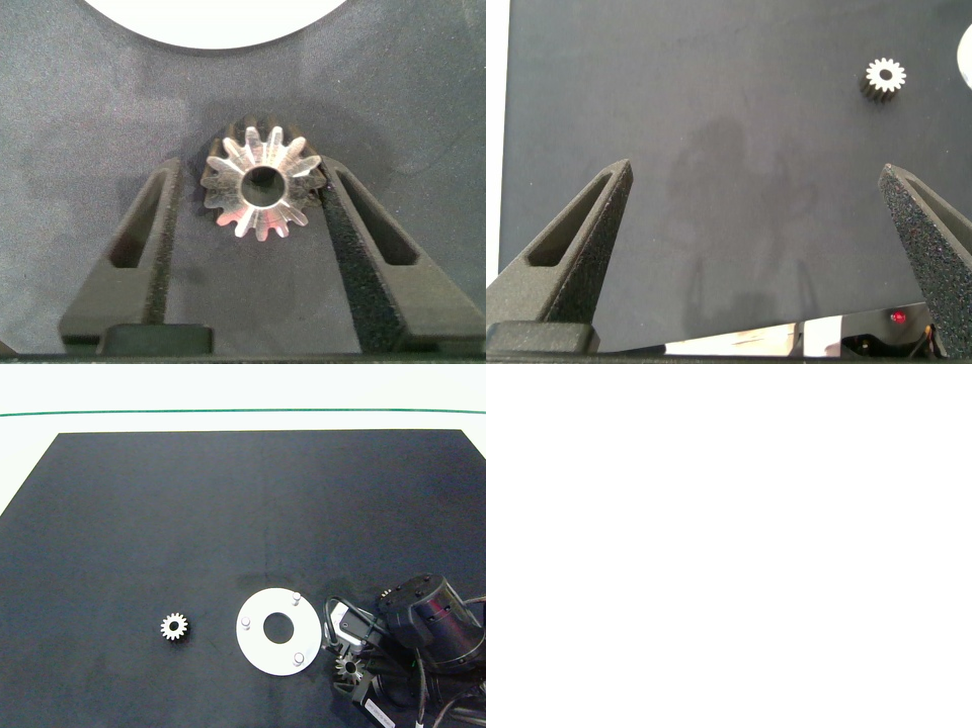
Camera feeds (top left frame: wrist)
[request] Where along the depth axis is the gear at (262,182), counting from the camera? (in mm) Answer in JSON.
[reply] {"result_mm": 117}
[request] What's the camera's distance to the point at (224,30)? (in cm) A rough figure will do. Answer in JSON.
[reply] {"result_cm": 11}
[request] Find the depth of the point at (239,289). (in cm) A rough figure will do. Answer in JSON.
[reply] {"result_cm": 16}
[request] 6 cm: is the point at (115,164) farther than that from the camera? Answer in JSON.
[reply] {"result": true}
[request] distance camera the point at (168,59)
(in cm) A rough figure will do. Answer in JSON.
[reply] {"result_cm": 12}
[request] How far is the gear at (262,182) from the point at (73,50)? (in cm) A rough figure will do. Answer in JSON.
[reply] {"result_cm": 9}
